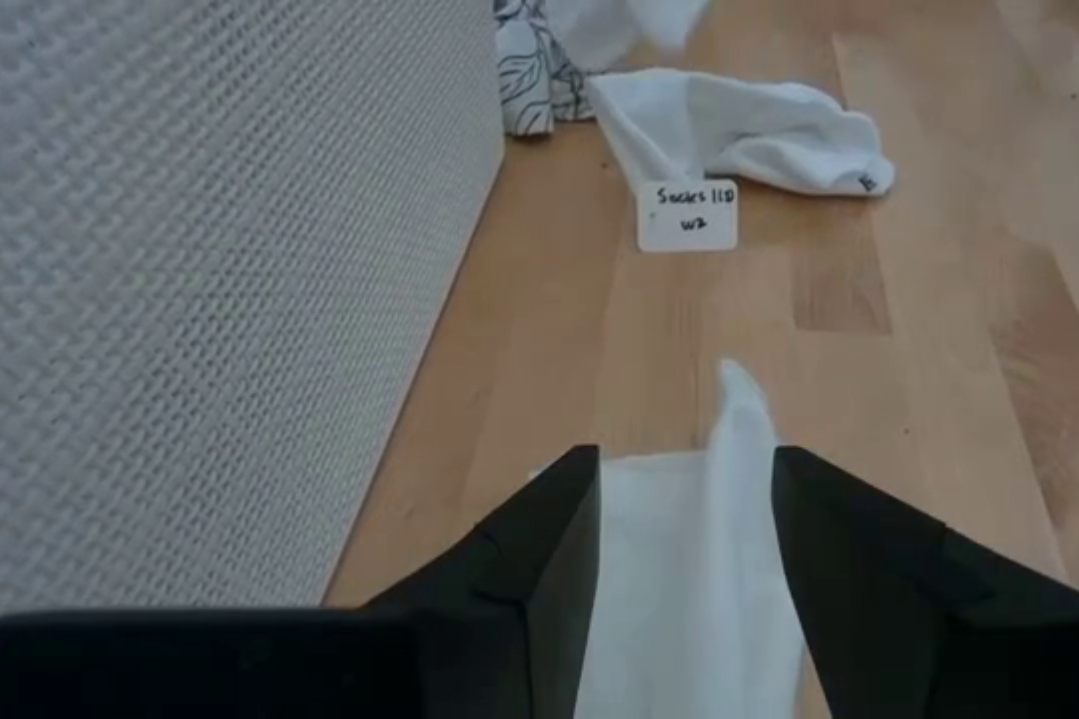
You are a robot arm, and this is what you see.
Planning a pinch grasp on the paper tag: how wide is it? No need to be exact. 33 millimeters.
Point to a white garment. <686, 582>
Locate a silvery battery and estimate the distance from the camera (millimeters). I can't answer that: there isn't a silvery battery in the photo.
